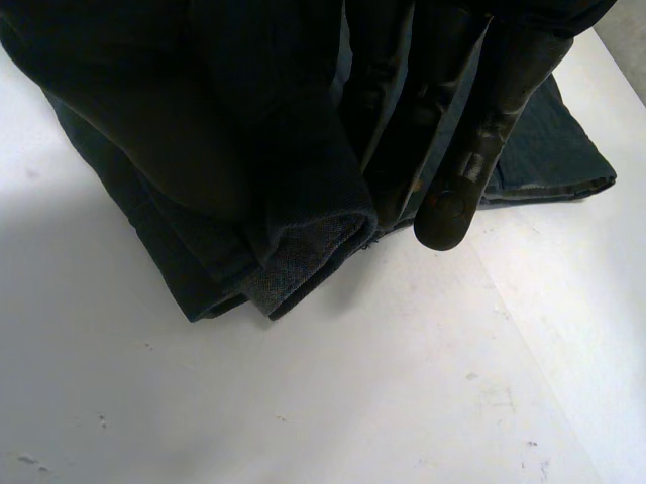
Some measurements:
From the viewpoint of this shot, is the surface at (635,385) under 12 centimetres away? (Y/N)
N
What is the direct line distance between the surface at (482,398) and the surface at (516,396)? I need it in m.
about 0.024 metres
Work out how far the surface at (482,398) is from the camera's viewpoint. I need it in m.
about 0.177 metres
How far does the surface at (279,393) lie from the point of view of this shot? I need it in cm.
about 13.2 centimetres
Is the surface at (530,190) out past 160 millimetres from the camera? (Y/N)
Y
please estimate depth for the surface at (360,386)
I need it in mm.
about 148 millimetres
